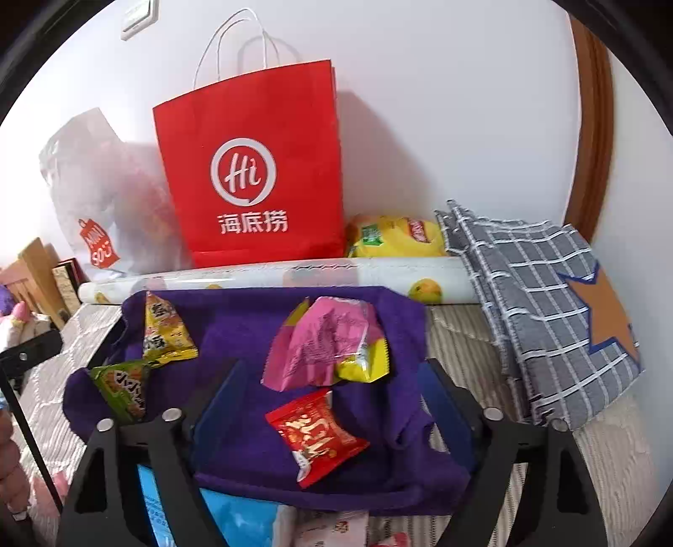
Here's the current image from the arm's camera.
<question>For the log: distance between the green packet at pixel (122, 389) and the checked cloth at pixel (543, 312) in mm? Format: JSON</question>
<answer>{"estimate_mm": 427}</answer>
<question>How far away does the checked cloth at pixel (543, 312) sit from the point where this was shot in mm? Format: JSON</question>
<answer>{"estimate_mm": 216}</answer>
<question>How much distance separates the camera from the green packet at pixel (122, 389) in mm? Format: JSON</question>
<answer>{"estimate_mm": 159}</answer>
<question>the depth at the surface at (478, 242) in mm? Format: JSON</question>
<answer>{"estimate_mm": 242}</answer>
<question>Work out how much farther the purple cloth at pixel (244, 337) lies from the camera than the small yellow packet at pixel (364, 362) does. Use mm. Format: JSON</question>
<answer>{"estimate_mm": 80}</answer>
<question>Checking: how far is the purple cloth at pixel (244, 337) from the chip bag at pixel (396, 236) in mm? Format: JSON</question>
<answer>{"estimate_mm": 234}</answer>
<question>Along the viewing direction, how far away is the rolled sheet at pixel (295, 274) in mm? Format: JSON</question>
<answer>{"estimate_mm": 285}</answer>
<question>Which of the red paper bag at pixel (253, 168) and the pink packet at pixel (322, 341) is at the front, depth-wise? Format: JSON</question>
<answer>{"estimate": "pink packet"}</answer>
